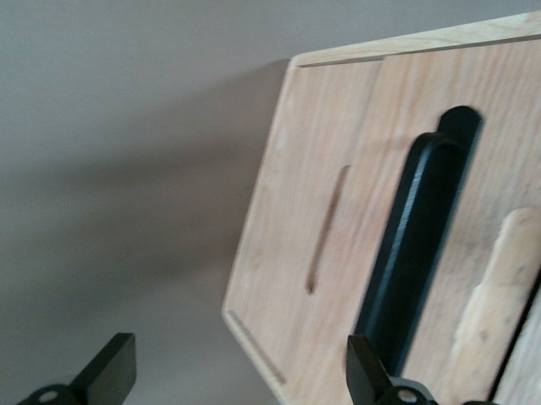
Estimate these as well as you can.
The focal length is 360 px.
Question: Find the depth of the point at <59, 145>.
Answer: 13.4 inches.

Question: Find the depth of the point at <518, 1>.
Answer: 23.4 inches.

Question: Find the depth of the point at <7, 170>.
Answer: 12.8 inches.

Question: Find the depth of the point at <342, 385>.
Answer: 10.9 inches.

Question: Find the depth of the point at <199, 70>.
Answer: 15.2 inches.

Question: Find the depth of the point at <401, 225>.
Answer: 8.0 inches.

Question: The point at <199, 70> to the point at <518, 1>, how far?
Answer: 21.8 inches.

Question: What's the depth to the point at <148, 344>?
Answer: 17.5 inches.

